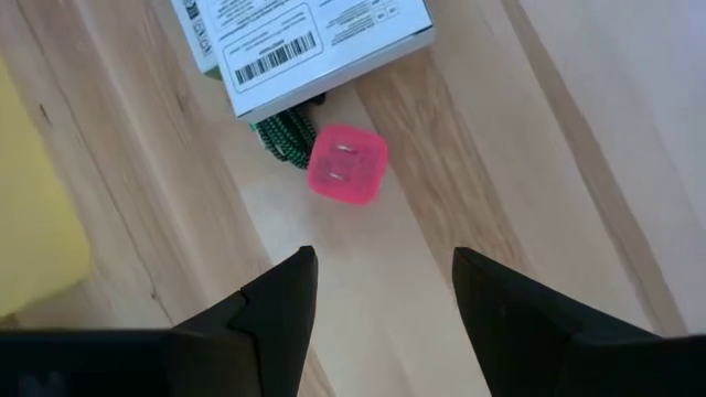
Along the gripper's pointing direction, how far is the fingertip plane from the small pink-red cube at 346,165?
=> 63 millimeters from the fingertips.
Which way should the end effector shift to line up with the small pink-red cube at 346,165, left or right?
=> Easy: left.
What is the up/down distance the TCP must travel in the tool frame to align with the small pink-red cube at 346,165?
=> Offset is 15 millimeters up.
